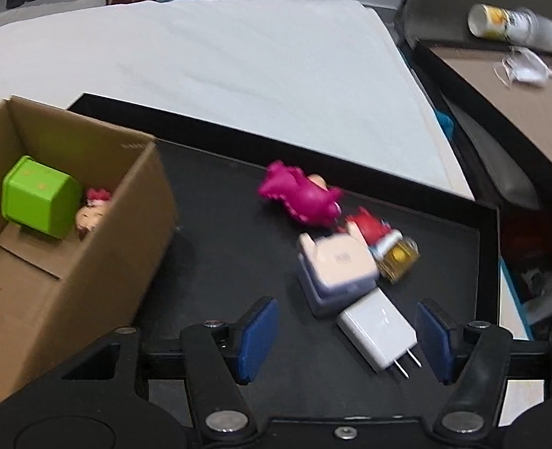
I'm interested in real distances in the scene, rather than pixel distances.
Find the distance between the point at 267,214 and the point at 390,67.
29.5 cm
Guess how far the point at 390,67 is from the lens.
48.6 cm
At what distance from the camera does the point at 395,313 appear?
26.8 cm
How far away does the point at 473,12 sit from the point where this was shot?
61.3 cm
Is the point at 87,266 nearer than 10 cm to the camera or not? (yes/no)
No
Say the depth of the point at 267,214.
33.5 cm
